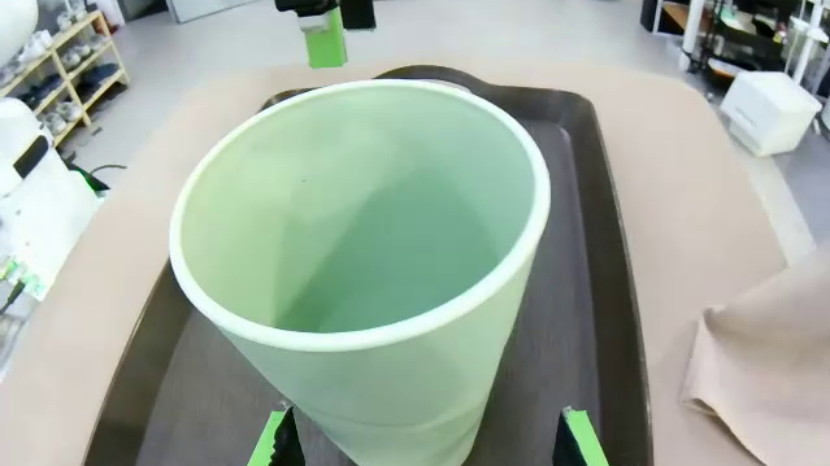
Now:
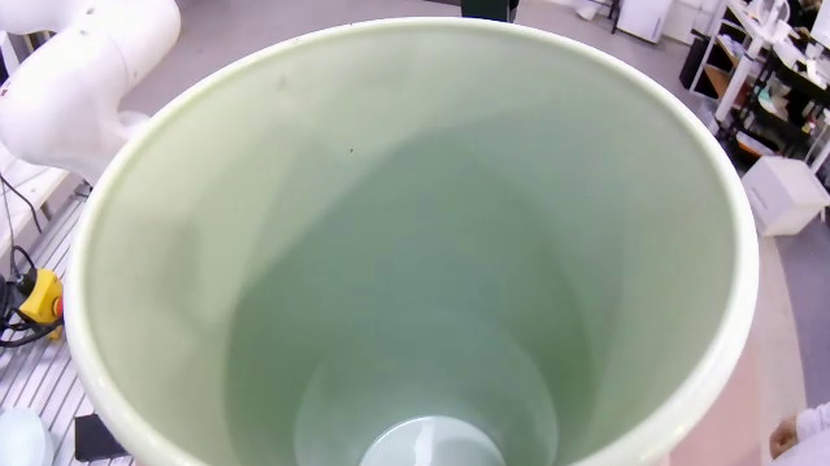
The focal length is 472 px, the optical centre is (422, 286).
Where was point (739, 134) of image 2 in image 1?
[711, 61]
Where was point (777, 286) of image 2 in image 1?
[785, 204]
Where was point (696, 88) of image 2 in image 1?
[659, 29]
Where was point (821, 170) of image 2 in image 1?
[805, 81]
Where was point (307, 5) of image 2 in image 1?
[254, 30]
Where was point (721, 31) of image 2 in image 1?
out of view
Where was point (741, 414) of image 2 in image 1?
[760, 272]
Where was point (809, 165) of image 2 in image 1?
[791, 76]
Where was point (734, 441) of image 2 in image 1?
[760, 310]
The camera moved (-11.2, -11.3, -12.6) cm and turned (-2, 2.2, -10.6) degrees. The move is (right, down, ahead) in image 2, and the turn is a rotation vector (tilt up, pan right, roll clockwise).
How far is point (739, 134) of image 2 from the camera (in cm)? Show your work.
Same point in image 1: (711, 61)
Lens distortion: too large to triangulate
Estimated depth ≈ 206.0 cm
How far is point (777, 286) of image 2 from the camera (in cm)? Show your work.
Same point in image 1: (785, 204)
Lens distortion: too large to triangulate
Estimated depth ≈ 164.3 cm
